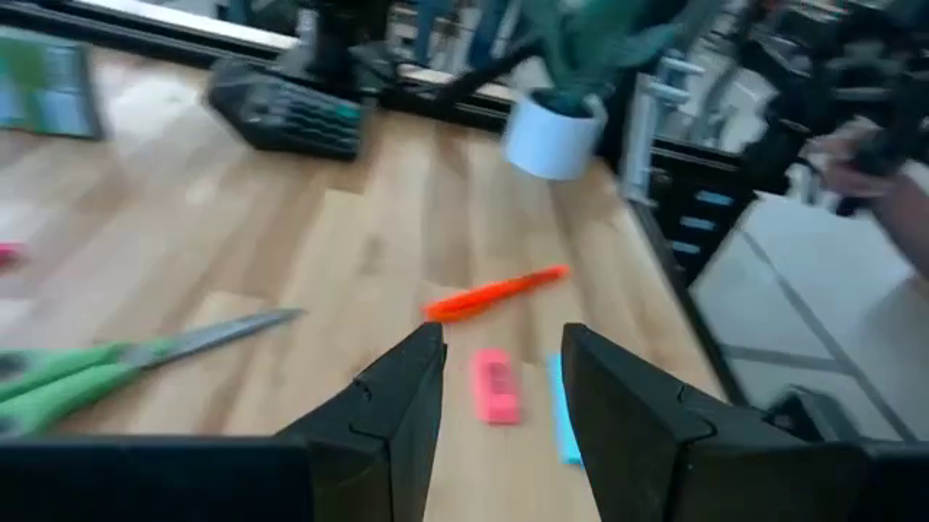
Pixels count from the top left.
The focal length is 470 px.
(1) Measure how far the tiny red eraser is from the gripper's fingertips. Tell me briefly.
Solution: The tiny red eraser is 7.7 inches away.
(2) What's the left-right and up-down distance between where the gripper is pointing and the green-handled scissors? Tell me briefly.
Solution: Just 7.6 inches left and 3.0 inches down.
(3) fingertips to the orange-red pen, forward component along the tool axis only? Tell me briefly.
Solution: Approx. 9.0 inches.
